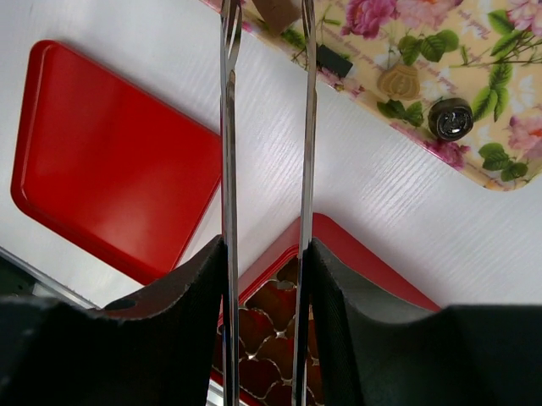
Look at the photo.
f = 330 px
Input: so where's the red lid relative to the camera? x, y, z please, in inches, axes x right, y down, z forward.
Output: (-5.8, -1.2, 12.2)
Input: Roughly where is the brown gridded insert relative to the camera, in inches? Use x right, y down, z forward for the axes and give x, y, z.
Output: (-0.1, 3.8, 11.3)
